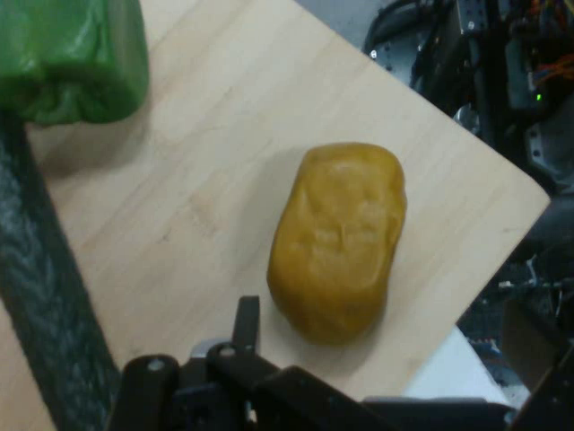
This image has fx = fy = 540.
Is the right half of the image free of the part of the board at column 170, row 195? Yes
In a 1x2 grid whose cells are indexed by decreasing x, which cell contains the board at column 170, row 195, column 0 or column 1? Column 1
